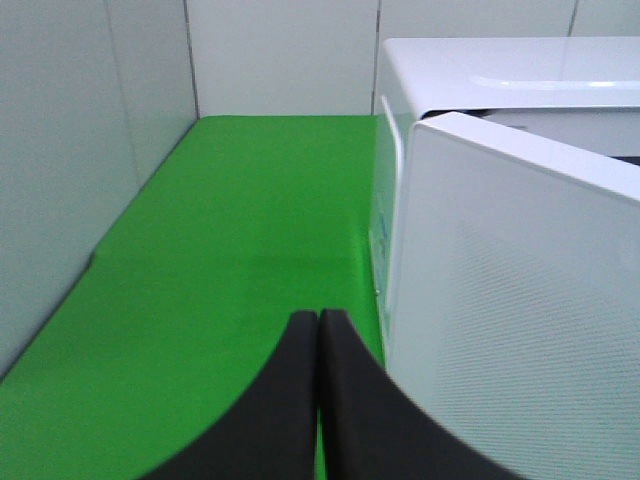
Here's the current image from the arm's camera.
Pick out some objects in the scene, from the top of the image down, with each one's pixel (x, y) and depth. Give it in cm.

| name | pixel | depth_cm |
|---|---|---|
| white panel | [150, 38] | 78.4 |
| white panel | [277, 57] | 96.5 |
| white panel | [67, 171] | 55.4 |
| white cabinet | [505, 232] | 23.8 |

